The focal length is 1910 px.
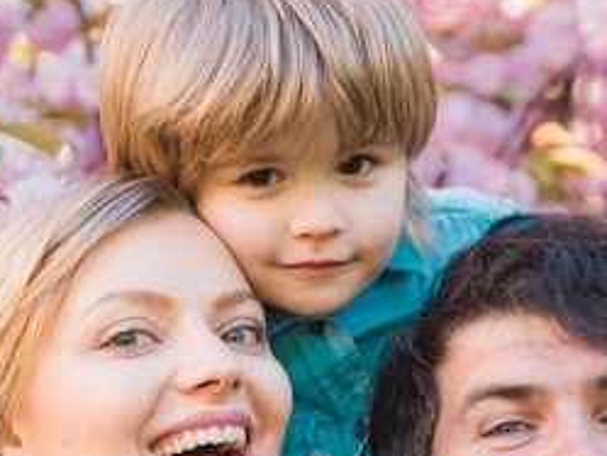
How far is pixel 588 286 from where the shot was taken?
2671 mm

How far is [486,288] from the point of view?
2.71 metres

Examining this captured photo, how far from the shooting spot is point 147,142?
251 centimetres

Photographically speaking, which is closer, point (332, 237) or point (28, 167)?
point (332, 237)

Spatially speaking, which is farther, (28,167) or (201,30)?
(28,167)

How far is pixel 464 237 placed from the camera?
116 inches

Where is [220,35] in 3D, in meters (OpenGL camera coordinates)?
(-0.11, 0.25, -2.50)

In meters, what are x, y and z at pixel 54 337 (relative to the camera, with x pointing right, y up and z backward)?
(-0.29, -0.13, -2.27)

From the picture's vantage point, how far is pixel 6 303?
227cm

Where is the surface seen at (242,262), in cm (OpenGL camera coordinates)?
(-8, -4, -249)

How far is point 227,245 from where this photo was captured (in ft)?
8.14

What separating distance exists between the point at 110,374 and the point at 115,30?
619 millimetres

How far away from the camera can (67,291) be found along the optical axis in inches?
89.8

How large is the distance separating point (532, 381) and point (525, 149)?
1971 mm

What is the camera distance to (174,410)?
223 cm

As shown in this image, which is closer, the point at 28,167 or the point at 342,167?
the point at 342,167

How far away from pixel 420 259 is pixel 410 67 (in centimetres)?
38

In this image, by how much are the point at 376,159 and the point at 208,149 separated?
0.25 m

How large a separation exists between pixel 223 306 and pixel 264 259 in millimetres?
150

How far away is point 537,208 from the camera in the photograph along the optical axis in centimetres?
418

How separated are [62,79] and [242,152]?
4.65 feet
